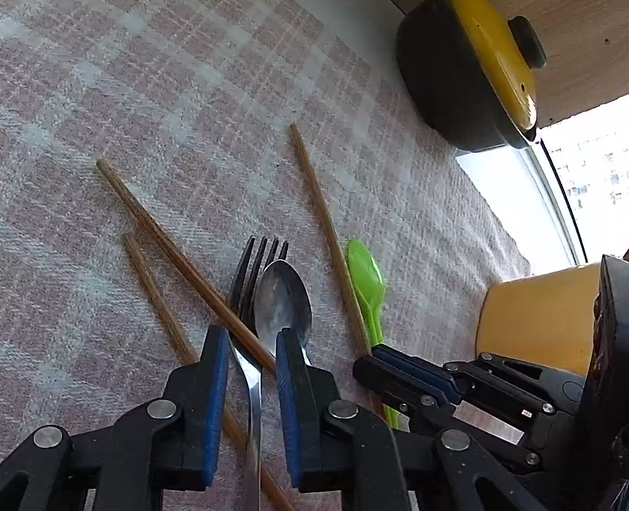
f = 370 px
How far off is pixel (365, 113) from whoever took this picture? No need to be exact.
24 centimetres.

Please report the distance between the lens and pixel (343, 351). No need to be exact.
20 centimetres.

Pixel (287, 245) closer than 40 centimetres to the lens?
Yes.

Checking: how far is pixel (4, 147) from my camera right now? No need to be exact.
10 centimetres.

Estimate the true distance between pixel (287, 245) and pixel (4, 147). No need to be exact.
13 centimetres.

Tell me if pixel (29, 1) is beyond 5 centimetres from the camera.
Yes.

